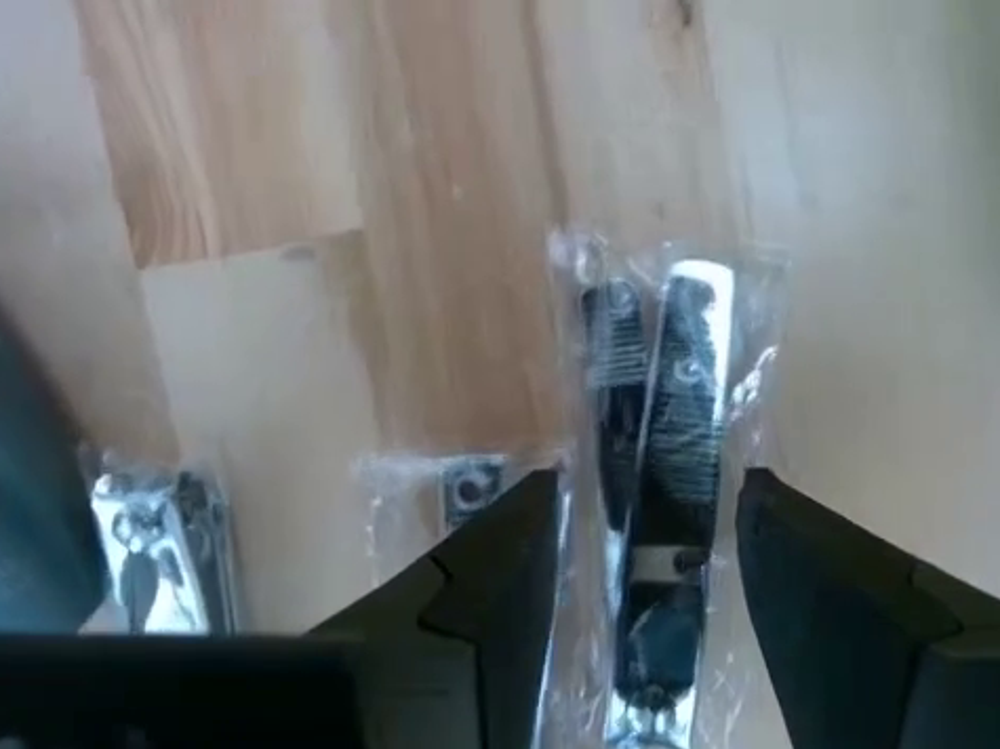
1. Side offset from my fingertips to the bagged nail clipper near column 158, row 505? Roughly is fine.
left 8 centimeters
